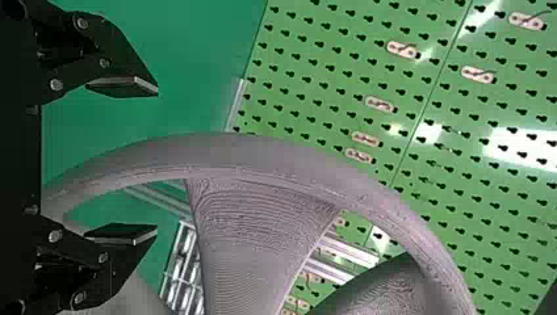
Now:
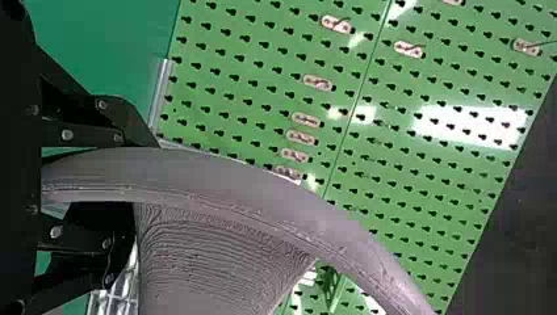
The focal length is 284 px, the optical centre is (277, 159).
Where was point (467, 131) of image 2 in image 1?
[542, 161]
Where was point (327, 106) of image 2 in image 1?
[388, 127]
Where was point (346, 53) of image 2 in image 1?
[409, 77]
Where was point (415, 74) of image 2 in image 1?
[484, 99]
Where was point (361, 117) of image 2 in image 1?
[422, 139]
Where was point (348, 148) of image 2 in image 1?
[406, 169]
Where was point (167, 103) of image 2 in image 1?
[240, 117]
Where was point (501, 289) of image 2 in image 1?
out of view
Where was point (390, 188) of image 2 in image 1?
[449, 213]
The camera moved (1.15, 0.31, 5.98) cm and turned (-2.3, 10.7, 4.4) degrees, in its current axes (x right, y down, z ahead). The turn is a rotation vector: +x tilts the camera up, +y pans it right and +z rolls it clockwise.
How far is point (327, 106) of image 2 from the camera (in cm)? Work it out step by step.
Match in image 1: (388, 127)
Lens distortion: small
With the camera's turn undone = (388, 127) rotated by (2.3, -10.7, -4.4) degrees = (328, 111)
Shift in y = 111 - 106 = 5 px, too small to triangulate
Depth ≈ 72.3 cm
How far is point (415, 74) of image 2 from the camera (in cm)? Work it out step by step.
Match in image 1: (484, 99)
Lens distortion: small
With the camera's turn undone = (484, 99) rotated by (2.3, -10.7, -4.4) degrees = (408, 82)
Shift in y = 82 - 74 = 8 px, too small to triangulate
Depth ≈ 71.4 cm
